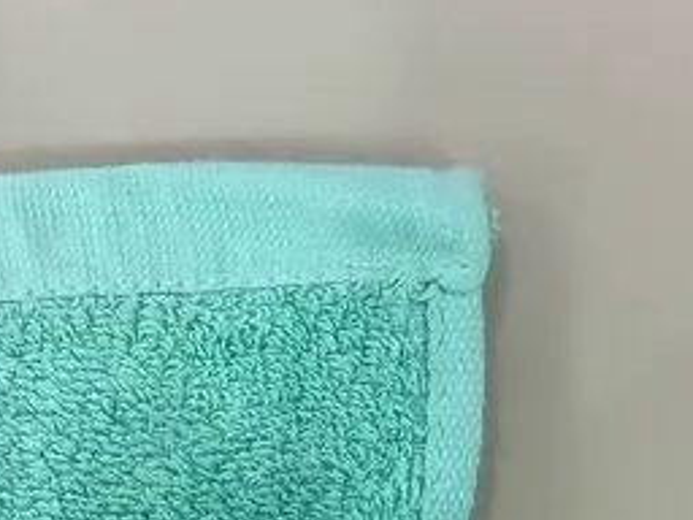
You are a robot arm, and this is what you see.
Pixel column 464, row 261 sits 13.9 centimetres from the camera.
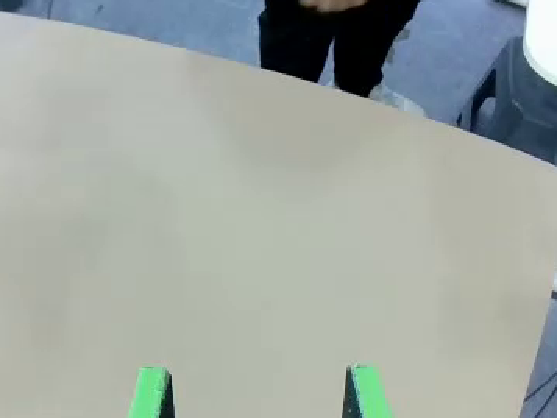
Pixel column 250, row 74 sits 63.8 centimetres from the camera.
